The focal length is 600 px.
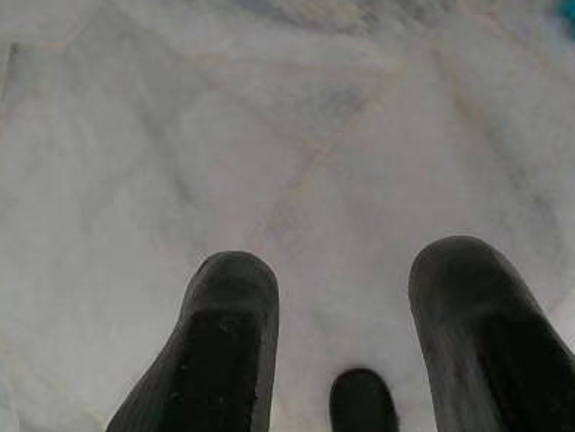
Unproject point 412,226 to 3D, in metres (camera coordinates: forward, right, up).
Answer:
(0.653, 0.137, -0.012)

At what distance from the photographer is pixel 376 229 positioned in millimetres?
655

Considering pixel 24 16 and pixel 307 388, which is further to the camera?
pixel 24 16

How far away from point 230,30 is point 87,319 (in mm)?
362

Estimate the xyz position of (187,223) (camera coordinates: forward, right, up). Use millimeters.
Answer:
(671, -109, -10)

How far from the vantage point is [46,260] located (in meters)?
0.676

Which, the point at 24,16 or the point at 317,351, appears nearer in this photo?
the point at 317,351

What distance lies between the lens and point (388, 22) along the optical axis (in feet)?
2.241

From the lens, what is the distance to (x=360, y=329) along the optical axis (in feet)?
2.106

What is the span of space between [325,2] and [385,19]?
71 millimetres

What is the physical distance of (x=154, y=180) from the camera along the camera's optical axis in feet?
2.231

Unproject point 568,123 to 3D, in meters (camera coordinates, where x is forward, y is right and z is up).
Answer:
(0.656, 0.310, 0.102)

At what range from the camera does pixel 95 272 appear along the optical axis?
2.201 ft

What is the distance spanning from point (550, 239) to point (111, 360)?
19.65 inches

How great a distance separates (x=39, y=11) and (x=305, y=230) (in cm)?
40.3

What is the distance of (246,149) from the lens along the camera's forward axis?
67.7cm

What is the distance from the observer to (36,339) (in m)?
0.664

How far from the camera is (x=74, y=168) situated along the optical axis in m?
0.688

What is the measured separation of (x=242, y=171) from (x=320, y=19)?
194mm

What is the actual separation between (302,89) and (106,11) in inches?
9.67

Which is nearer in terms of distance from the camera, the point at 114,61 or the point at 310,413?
the point at 310,413
